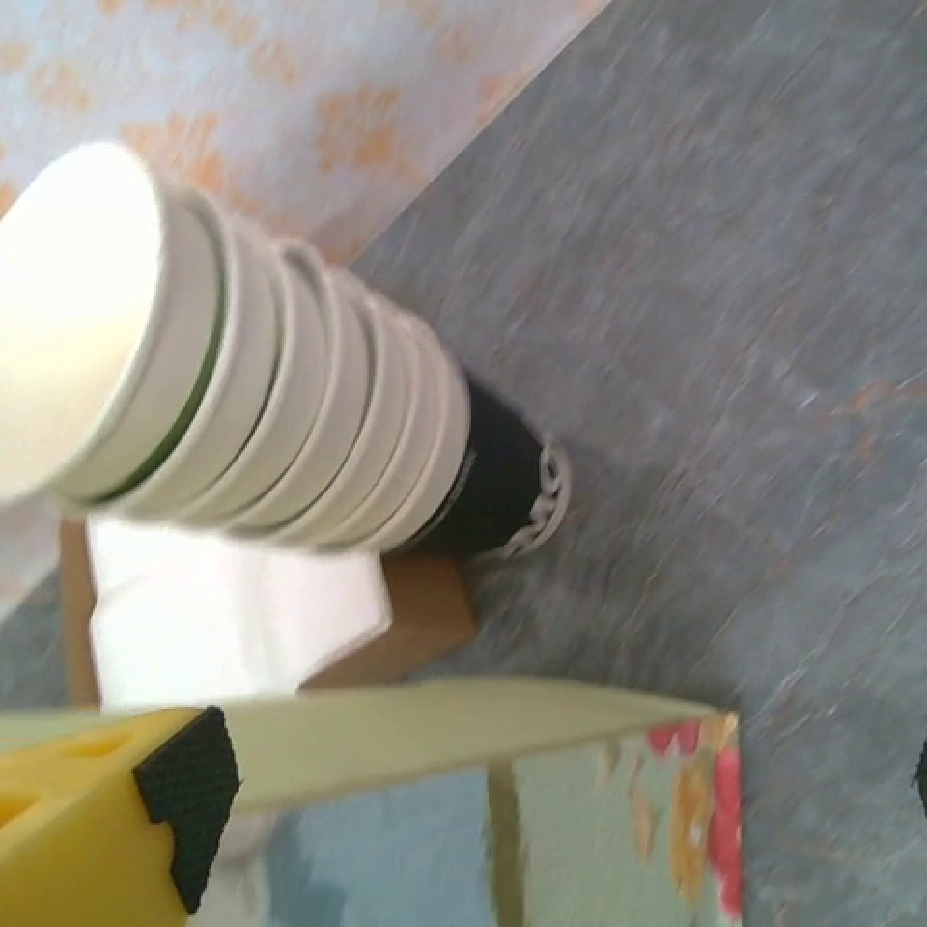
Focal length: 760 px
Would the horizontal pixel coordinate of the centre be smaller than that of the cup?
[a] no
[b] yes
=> a
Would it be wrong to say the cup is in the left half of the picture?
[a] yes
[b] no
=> b
